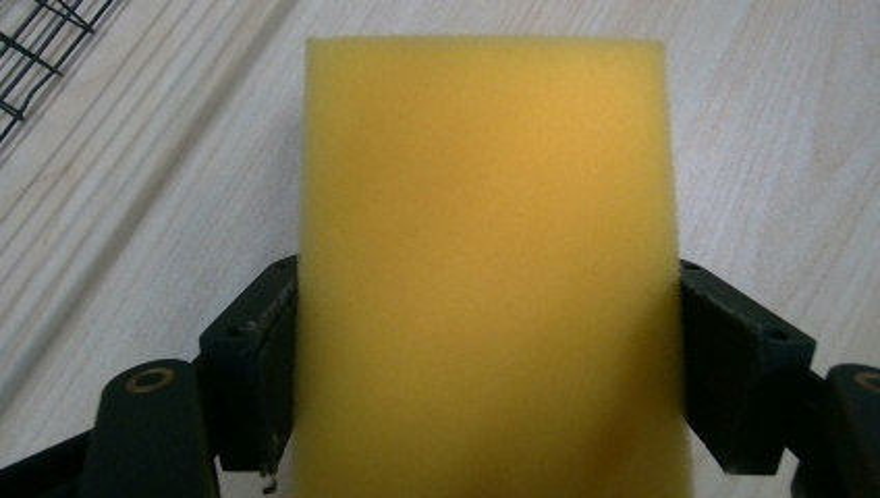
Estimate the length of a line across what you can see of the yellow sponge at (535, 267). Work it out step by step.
True span ≈ 6.6 cm
Edges: (301, 267), (675, 267)
Apparent span = 675 - 301 = 374 px
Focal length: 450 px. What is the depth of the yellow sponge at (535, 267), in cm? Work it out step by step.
Distance from the camera = focal length × true span / apparent span = 450 × 6.6 / 374 = 7.9 cm
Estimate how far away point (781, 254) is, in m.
0.117
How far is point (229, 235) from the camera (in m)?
0.111
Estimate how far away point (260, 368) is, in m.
0.066
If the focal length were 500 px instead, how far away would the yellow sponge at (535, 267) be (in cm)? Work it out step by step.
Distance from the camera = focal length × true span / apparent span = 500 × 6.6 / 374 = 8.8 cm
